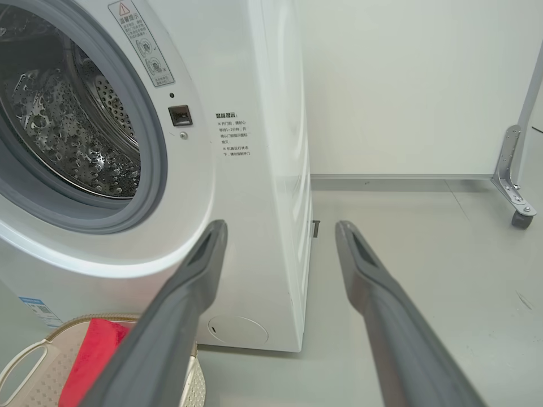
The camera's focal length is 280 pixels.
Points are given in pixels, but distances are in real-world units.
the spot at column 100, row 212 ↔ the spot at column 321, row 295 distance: 47.6 centimeters
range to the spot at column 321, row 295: 62.9 centimeters
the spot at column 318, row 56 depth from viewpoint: 74.3 centimeters
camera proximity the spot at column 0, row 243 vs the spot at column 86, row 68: the spot at column 0, row 243
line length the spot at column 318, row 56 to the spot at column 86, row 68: 56.8 centimeters
